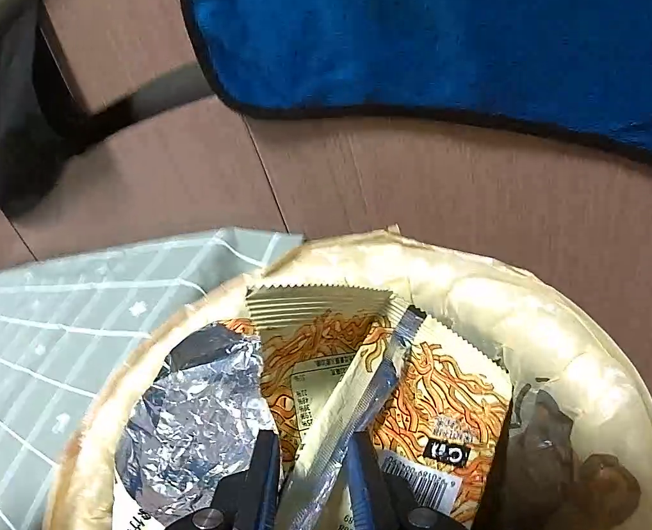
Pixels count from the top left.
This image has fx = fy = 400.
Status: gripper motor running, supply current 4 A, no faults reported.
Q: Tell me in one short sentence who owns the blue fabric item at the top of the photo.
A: I can't tell who owns it from the photo.
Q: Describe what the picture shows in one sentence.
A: A gripper reaches into a round, pale-lined container holding crumpled wrappers with noodle pictures, with a grid-patterned cloth and a blue fabric item with black edging nearby.
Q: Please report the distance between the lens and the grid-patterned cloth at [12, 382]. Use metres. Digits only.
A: 0.235
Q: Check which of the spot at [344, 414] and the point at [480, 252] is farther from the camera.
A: point at [480, 252]
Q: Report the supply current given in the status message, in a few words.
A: 4 A
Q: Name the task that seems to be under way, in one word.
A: Grasping
